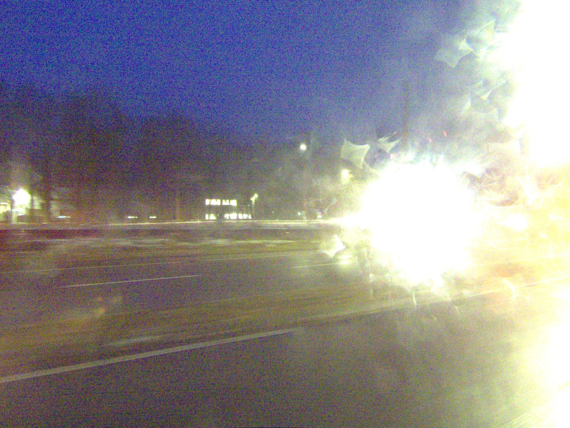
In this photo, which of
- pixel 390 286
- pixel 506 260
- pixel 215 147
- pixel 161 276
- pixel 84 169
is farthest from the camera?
pixel 215 147

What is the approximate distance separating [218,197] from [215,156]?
7.86 m

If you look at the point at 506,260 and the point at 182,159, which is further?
the point at 182,159

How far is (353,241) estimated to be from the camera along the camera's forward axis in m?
17.7

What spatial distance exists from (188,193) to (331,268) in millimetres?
45042

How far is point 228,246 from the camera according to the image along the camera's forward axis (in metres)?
13.8

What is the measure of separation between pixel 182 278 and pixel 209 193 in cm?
5252

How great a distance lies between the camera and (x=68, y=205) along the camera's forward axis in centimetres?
3894

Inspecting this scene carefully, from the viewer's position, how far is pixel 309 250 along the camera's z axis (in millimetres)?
15390

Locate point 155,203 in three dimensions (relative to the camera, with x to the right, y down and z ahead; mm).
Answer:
(-17732, -1320, 47342)

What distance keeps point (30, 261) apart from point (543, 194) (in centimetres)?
4985

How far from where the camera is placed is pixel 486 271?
30.2 ft

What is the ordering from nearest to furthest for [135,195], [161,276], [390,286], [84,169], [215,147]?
[390,286], [161,276], [84,169], [135,195], [215,147]

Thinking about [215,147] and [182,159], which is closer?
[182,159]

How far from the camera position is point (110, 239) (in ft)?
44.1

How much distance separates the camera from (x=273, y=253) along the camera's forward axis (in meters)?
14.3

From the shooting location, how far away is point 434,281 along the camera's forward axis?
7.71 meters

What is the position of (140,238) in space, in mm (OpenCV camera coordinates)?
(-5927, 976, 14102)

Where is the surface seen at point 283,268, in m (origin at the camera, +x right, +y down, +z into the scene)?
(-0.06, 1.43, 9.62)

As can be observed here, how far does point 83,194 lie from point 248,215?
25219 mm

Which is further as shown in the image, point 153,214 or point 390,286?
point 153,214

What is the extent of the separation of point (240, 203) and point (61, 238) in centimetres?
4450

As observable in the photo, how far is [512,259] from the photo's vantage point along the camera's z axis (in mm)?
11489
